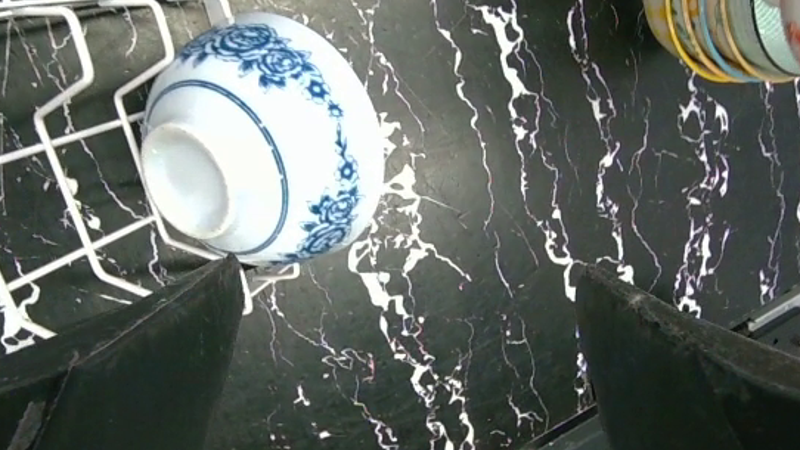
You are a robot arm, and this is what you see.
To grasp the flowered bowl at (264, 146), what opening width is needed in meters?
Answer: 0.09 m
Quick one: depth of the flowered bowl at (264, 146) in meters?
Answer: 0.22 m
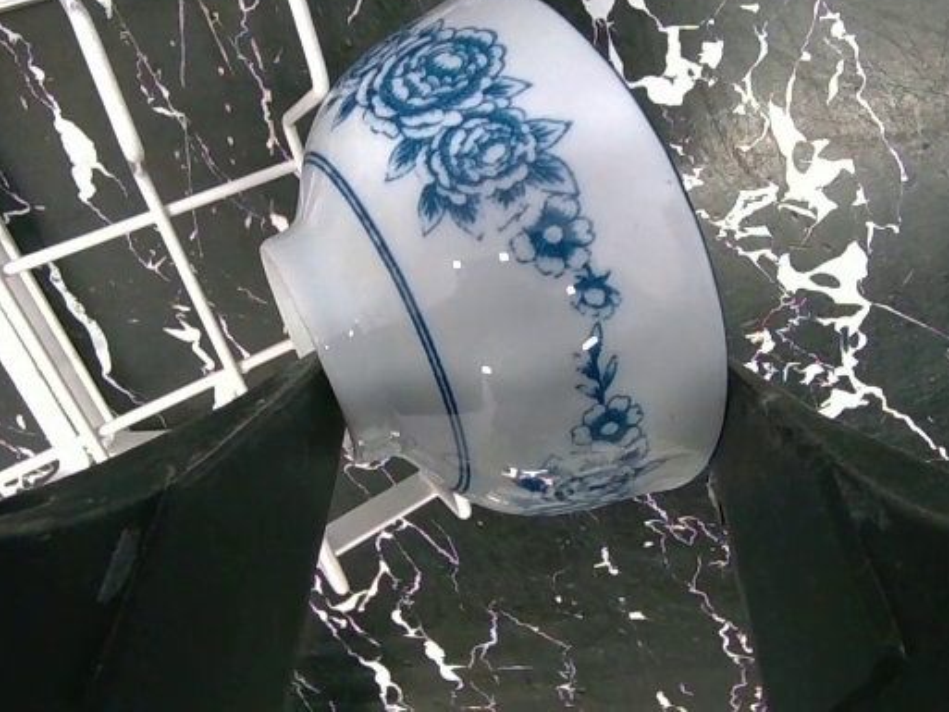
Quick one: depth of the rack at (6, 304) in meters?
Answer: 0.25 m
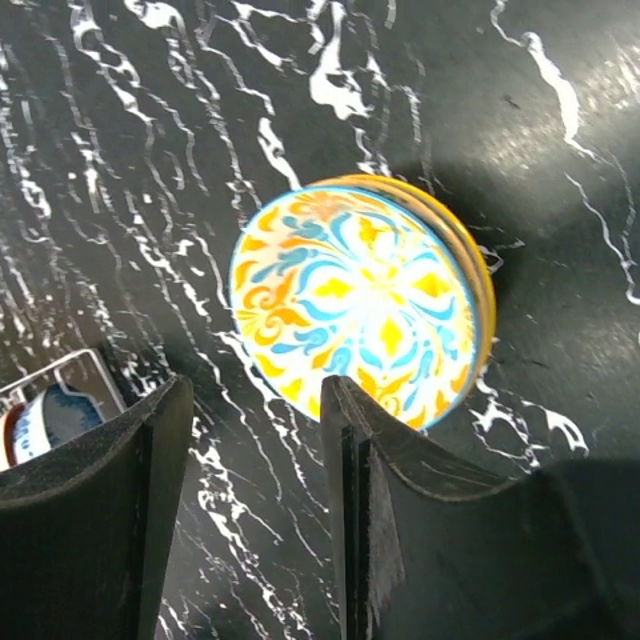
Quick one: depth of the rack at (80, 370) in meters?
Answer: 0.52 m
